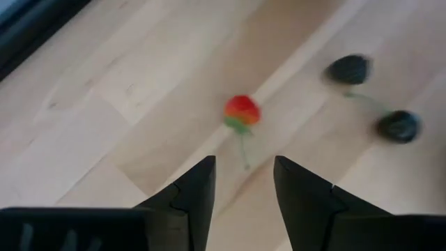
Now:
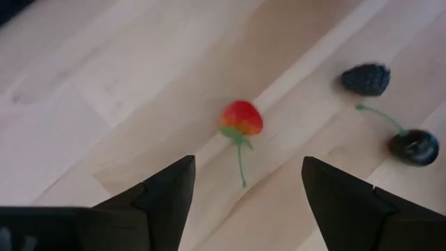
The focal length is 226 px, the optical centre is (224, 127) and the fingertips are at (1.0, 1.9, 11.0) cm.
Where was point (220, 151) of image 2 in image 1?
[225, 139]
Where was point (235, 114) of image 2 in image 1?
[237, 108]
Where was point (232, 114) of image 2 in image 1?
[233, 108]
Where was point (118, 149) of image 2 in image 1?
[138, 144]
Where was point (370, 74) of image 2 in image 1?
[353, 65]
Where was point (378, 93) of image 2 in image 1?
[362, 80]
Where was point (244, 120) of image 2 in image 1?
[244, 112]
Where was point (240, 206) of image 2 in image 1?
[244, 189]
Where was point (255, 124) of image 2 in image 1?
[254, 115]
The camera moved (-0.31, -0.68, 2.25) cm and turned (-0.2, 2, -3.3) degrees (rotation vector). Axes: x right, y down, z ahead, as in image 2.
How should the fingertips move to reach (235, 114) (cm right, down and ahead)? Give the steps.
In image 1: (237, 108)
Lens distortion: small
Corrected for the turn = (237, 108) rotated by (0.2, -2, 3.3) degrees = (230, 108)
Parallax in y = 108 − 114 = -6 px, too small to triangulate
Estimated depth ≈ 13.5 cm
Right of the camera = (x − centre x) × depth ÷ focal length = (235 − 224) × 13.5 ÷ 226 = 0.7 cm
Down from the camera = (y − centre y) × depth ÷ focal length = (114 − 127) × 13.5 ÷ 226 = -0.8 cm
Offset = (right, down, depth) − fingertips = (0.7, -0.8, 13.5) − (1.0, 1.9, 11.0) = (-0.3, -2.7, 2.5) cm
Between the fingers? no
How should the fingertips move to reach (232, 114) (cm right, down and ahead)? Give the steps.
In image 1: (233, 108)
Lens distortion: small
Corrected for the turn = (233, 108) rotated by (0.2, -2, 3.3) degrees = (226, 108)
Parallax in x = 226 − 232 = -6 px, too small to triangulate
Estimated depth ≈ 13.6 cm
Right of the camera = (x − centre x) × depth ÷ focal length = (232 − 224) × 13.6 ÷ 226 = 0.5 cm
Down from the camera = (y − centre y) × depth ÷ focal length = (114 − 127) × 13.6 ÷ 226 = -0.8 cm
Offset = (right, down, depth) − fingertips = (0.5, -0.8, 13.6) − (1.0, 1.9, 11.0) = (-0.5, -2.7, 2.6) cm
Between the fingers? no
